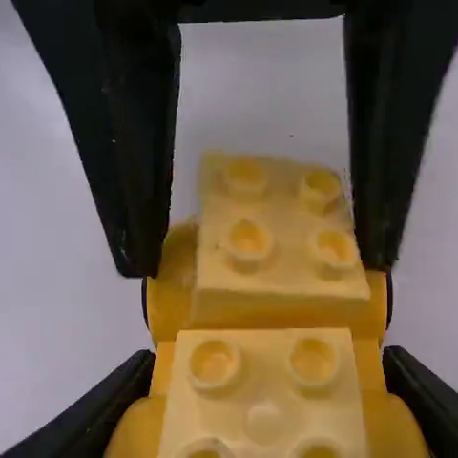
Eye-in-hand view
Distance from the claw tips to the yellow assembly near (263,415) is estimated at 3.4 cm.
